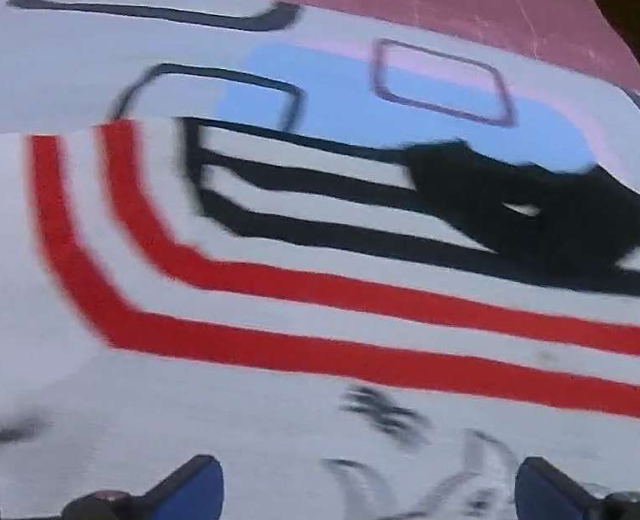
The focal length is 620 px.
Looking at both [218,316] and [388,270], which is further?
[388,270]

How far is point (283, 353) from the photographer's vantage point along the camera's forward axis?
0.229 m

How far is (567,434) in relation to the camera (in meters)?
0.222

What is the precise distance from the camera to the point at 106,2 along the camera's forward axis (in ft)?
1.522

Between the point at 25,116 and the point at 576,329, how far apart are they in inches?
12.51

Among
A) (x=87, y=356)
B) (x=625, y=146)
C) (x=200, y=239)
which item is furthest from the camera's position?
(x=625, y=146)

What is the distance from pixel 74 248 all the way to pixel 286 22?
0.306 m

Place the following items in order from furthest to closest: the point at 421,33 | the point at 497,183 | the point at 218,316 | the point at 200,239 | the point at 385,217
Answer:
1. the point at 421,33
2. the point at 497,183
3. the point at 385,217
4. the point at 200,239
5. the point at 218,316

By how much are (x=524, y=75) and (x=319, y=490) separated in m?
0.420

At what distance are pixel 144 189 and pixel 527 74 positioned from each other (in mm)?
361

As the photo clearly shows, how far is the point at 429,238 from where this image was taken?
298 mm

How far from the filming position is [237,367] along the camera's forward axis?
0.220 m

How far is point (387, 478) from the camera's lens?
0.198 m

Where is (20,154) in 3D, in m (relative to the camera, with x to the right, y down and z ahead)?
(-0.148, -0.054, 0.278)

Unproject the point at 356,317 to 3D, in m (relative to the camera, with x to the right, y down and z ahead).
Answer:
(0.015, 0.023, 0.250)

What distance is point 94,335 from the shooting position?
0.213 m

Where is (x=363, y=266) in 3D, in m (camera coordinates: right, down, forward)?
(0.019, 0.003, 0.274)

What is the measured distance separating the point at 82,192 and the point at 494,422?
20.5cm

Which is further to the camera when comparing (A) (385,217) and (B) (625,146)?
(B) (625,146)

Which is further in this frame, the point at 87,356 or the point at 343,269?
the point at 343,269

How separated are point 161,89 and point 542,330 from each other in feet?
0.857

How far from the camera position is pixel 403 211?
31.1cm

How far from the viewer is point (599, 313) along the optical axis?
0.918 feet
